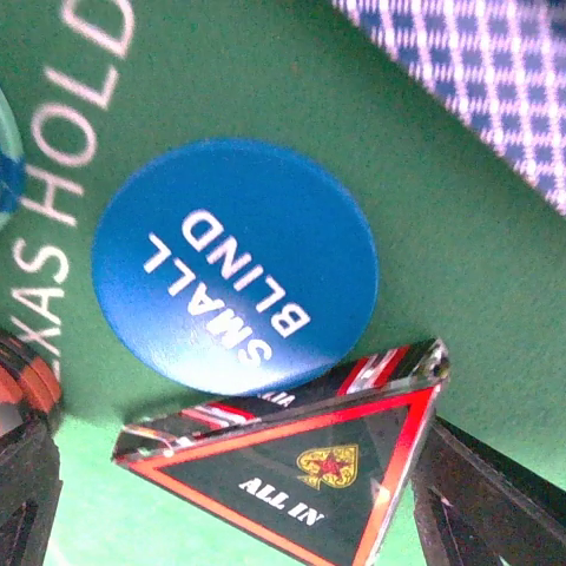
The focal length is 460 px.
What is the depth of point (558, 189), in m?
0.06
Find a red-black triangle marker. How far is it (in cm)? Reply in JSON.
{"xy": [303, 466], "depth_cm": 8.9}
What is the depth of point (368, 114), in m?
0.07
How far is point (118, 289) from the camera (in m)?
0.08
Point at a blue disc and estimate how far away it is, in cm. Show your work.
Location: (235, 264)
Opposite edges: (92, 267), (376, 267)
Span in the image = 376 − 92 = 284 px
True span ≈ 4.8 cm
Distance from the camera = focal length × true span ÷ span in the image = 460 × 4.8 ÷ 284 = 7.8 cm
